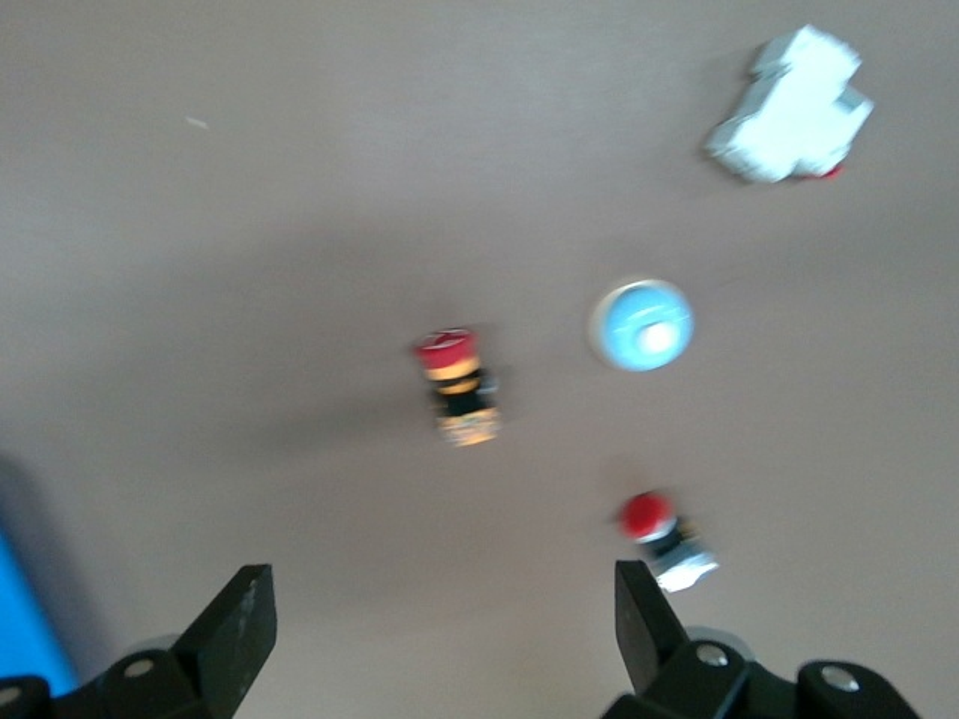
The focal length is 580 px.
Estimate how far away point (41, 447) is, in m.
0.41
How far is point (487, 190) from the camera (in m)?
0.38
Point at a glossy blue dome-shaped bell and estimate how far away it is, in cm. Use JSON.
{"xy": [640, 325], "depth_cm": 37.9}
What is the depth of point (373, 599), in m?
0.47
